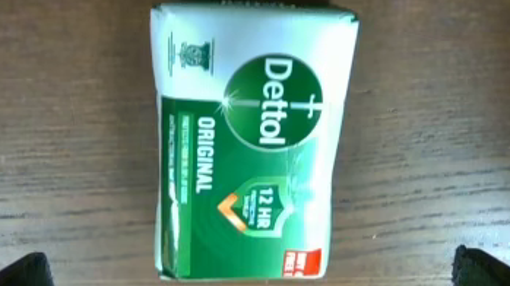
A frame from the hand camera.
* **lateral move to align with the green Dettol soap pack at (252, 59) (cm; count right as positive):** -0.1
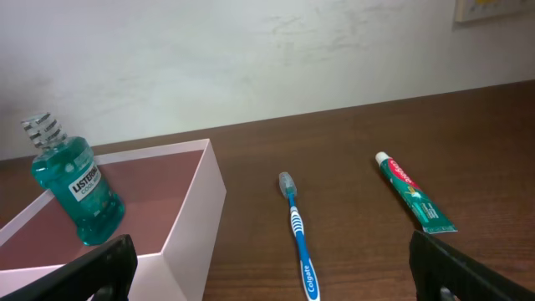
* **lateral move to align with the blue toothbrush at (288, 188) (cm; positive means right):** 3.0
